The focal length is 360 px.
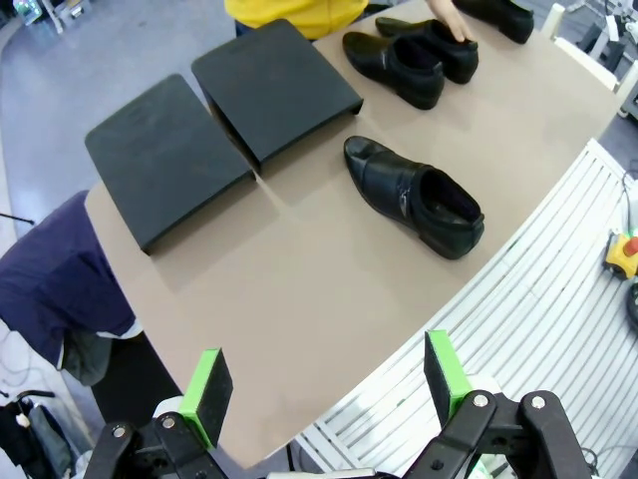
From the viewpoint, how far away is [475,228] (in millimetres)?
479

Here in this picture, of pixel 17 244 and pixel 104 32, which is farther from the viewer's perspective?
pixel 104 32

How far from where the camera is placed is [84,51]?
2.378 meters

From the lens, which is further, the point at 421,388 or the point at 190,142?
the point at 421,388

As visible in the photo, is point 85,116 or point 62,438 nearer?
point 62,438

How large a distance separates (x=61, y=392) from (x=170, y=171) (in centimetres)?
160.0

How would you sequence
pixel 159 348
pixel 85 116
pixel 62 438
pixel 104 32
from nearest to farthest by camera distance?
pixel 159 348 → pixel 62 438 → pixel 85 116 → pixel 104 32

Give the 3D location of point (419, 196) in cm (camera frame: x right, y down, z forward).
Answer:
(13.5, -7.0, 50.3)

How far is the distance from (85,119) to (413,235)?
2.491 m

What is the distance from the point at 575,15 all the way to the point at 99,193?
3681 mm

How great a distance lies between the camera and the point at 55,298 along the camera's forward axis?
2.731ft

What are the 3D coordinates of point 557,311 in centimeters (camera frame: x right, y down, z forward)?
(48.7, 13.8, 64.1)

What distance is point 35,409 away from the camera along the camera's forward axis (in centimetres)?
110.8

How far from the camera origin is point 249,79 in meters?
0.580

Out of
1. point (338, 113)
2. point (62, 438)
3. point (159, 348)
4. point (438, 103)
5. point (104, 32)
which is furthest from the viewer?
point (104, 32)

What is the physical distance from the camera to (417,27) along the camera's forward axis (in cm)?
65.9

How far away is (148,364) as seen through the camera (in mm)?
993

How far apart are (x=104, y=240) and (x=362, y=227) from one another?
46.6 cm

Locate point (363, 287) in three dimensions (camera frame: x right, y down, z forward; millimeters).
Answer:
(59, 63, 539)

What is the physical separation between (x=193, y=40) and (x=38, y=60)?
6.511 ft

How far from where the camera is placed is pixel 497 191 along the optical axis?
1.941ft

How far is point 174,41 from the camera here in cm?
225.8

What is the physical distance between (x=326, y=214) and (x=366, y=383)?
31.0 centimetres
